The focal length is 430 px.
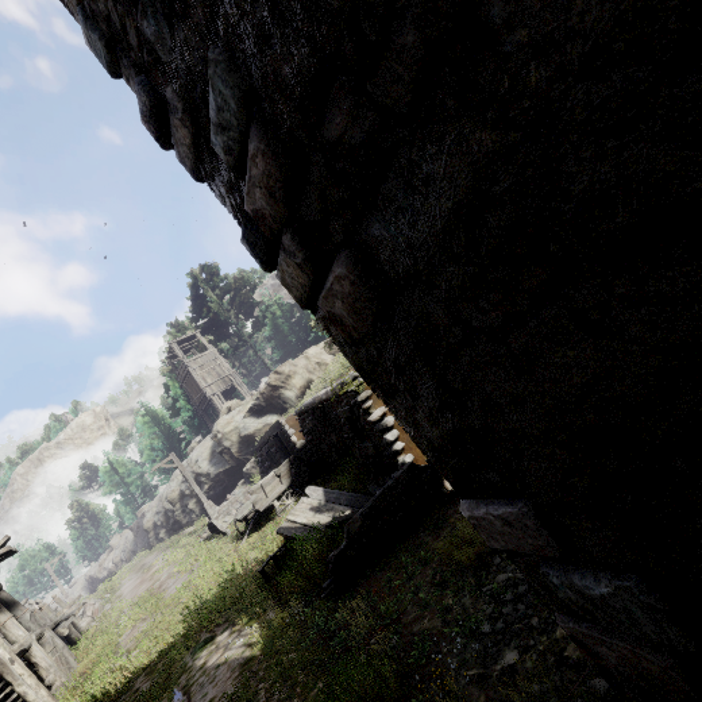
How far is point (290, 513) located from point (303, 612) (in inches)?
128

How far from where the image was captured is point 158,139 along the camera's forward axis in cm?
329

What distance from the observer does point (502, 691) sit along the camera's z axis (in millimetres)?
4022

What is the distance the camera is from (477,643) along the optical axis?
4.88m

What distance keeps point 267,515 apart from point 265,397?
12594 millimetres

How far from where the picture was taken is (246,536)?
15287mm

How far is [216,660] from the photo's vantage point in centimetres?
829

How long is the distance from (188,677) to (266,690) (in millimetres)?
3229

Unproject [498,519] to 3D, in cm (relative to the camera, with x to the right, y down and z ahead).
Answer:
(88, 101, 264)

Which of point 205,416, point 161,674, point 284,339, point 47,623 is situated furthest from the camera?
point 284,339

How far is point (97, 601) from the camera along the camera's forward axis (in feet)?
83.3

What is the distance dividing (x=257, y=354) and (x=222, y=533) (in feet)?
87.0

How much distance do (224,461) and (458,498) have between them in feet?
81.9

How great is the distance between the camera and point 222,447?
2911 centimetres

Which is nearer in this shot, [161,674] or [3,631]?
[161,674]

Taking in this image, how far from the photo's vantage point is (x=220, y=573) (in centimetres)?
1266

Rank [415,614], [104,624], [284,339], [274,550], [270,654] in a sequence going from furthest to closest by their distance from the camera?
[284,339]
[104,624]
[274,550]
[270,654]
[415,614]

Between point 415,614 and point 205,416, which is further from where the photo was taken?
point 205,416

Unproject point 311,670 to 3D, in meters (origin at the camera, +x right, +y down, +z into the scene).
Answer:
(-0.57, 4.48, 6.13)

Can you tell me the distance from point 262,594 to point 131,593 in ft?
47.7

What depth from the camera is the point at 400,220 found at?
1.92 m

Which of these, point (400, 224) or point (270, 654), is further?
point (270, 654)

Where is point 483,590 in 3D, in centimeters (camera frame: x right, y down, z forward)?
(166, 300, 552)
